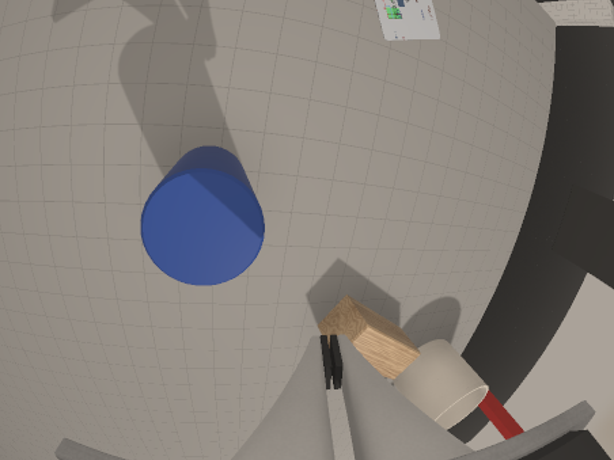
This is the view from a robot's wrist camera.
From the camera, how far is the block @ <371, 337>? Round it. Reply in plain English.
The block @ <371, 337> sits about 21 centimeters away.
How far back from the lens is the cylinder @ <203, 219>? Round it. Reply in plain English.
It's about 10 centimeters away.
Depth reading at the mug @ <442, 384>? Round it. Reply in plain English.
It's about 26 centimeters away.
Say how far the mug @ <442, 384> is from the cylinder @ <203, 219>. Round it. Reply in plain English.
I'd say 30 centimeters.
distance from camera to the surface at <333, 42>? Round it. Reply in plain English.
The depth is 16 centimeters.
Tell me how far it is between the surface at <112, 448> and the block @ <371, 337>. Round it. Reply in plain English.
approx 39 centimeters
